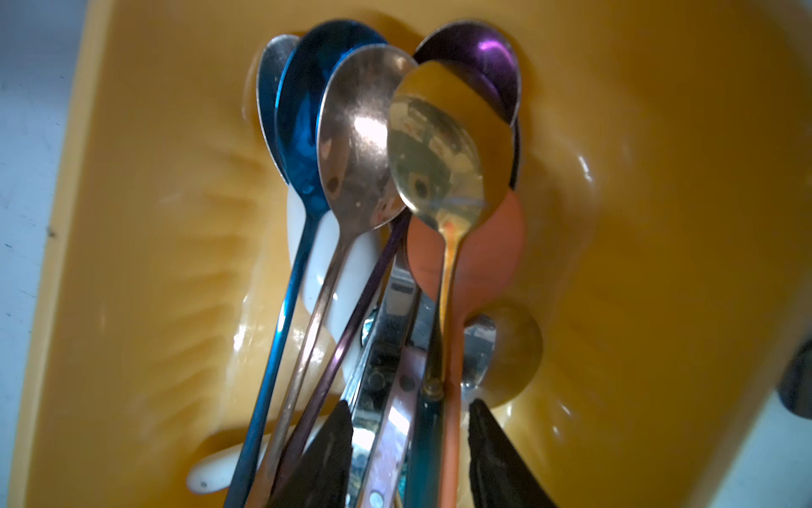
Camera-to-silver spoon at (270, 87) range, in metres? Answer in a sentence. The silver spoon at (270, 87) sits about 0.092 meters away.
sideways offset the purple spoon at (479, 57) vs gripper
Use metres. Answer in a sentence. That's 0.022 meters right.
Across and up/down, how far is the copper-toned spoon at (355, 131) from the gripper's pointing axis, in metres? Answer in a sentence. The sideways and vertical offset from the gripper's axis to the copper-toned spoon at (355, 131) is 0.017 meters left and 0.079 meters up.
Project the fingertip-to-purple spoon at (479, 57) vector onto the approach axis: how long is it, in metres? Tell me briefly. About 0.040 meters.
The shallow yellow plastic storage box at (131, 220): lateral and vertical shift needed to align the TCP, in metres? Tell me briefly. 0.074 meters left and 0.061 meters up.
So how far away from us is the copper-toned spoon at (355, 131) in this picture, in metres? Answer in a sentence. The depth is 0.093 meters.
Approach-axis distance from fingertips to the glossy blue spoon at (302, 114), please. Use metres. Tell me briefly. Around 0.039 meters to go.
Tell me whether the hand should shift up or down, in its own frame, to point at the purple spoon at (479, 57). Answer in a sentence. For pointing at the purple spoon at (479, 57), the required vertical shift in gripper coordinates is up.
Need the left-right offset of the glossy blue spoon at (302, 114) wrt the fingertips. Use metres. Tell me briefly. Just about 0.034 meters left.
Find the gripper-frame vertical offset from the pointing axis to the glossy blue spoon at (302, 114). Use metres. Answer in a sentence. The up/down offset of the glossy blue spoon at (302, 114) from the tool axis, in the gripper frame, is 0.084 meters up.
